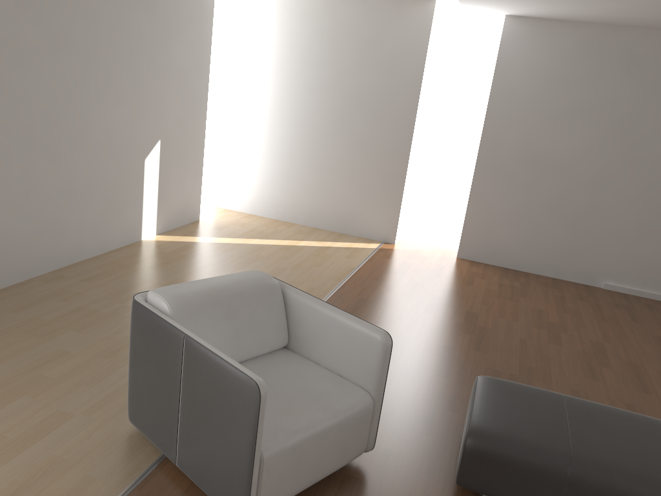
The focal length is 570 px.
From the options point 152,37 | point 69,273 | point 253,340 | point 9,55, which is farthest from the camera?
point 152,37

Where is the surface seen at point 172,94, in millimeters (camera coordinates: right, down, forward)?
(-1494, -1451, 5419)

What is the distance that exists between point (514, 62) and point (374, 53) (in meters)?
1.44

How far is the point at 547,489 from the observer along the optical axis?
2334 mm

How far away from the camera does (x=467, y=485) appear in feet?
8.06

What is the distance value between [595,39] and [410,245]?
275 cm

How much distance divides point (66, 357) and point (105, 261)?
5.44 ft

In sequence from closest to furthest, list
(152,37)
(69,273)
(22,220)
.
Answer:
(22,220)
(69,273)
(152,37)

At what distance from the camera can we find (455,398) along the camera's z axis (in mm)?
3333

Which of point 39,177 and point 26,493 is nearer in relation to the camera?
point 26,493

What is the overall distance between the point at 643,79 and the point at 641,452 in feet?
13.7

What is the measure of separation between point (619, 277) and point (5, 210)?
5531 millimetres

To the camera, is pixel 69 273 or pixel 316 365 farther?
pixel 69 273

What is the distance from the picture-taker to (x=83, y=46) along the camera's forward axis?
4225 mm

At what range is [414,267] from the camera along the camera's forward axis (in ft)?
18.8

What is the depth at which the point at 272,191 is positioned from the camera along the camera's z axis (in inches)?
268

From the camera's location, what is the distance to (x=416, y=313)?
4.54 metres

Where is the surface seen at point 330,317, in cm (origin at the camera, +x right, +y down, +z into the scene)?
(0, 32, 266)

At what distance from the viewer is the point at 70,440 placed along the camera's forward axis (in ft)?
8.31

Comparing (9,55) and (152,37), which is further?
(152,37)

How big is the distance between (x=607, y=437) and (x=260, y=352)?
5.20ft

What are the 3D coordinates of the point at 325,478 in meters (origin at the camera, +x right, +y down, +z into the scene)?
(-0.02, 1.01, 2.51)

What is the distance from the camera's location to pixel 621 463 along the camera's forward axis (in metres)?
2.32
